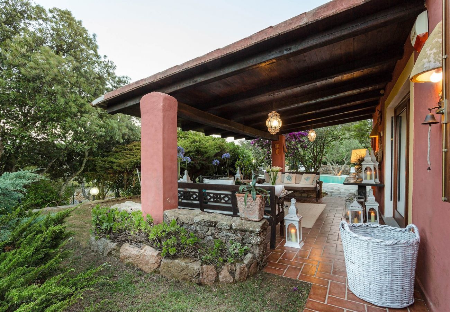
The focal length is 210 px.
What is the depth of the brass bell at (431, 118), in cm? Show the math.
Opposite edges: (422, 122), (439, 122)
Actual span ≈ 12.5 cm
Span in pixels = 439 - 422 = 17 px
Depth = focal length * actual span / span in pixels = 210 * 12.5 / 17 = 154.4 cm
